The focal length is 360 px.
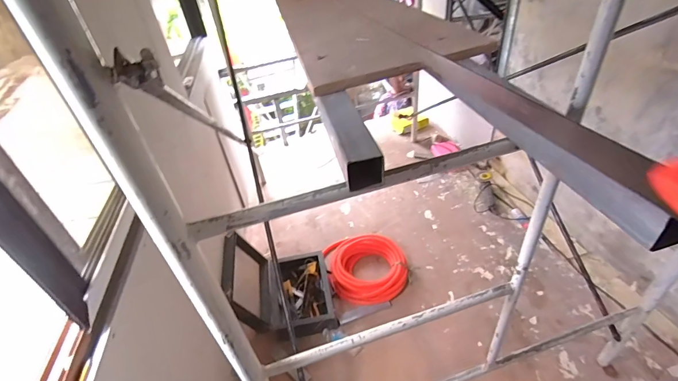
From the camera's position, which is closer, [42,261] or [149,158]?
[149,158]

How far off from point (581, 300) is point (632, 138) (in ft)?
2.563

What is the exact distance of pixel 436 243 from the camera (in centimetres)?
212.1

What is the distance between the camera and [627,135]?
164.0cm

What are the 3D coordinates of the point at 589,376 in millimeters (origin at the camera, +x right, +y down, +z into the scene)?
(1035, 767, 1499)

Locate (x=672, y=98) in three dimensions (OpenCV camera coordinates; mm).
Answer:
(1302, -360, 1417)

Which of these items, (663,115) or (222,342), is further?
(663,115)

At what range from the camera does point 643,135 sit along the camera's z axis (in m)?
1.576

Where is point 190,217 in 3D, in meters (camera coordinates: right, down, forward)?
(-0.711, 0.128, 1.737)

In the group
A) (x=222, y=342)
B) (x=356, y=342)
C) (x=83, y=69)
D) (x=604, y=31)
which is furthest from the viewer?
(x=356, y=342)

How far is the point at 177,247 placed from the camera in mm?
464

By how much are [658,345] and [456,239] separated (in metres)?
0.986

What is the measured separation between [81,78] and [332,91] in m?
0.377

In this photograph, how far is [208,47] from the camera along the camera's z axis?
235.9 centimetres

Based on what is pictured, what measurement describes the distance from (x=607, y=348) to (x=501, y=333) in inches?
35.35

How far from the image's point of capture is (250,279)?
5.992 ft

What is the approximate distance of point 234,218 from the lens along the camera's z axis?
1.569 feet

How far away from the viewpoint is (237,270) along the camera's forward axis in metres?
1.791

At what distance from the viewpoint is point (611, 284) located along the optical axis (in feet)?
6.006

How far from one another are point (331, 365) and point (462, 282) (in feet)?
2.694

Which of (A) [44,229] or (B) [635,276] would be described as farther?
(B) [635,276]

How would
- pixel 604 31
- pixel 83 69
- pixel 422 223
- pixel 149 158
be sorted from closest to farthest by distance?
pixel 83 69
pixel 149 158
pixel 604 31
pixel 422 223

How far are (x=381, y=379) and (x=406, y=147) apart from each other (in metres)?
1.787
